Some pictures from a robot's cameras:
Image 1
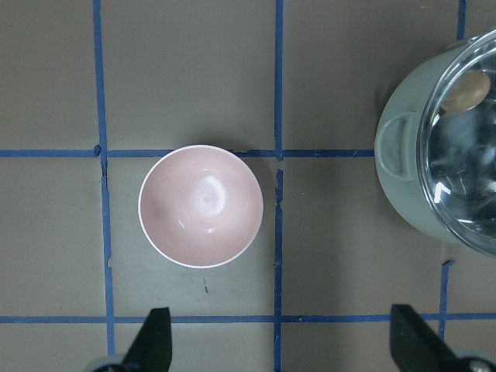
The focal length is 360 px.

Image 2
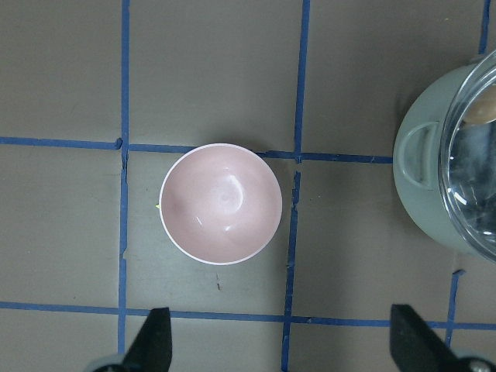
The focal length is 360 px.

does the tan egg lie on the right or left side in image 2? Right.
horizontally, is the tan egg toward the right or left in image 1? Right.
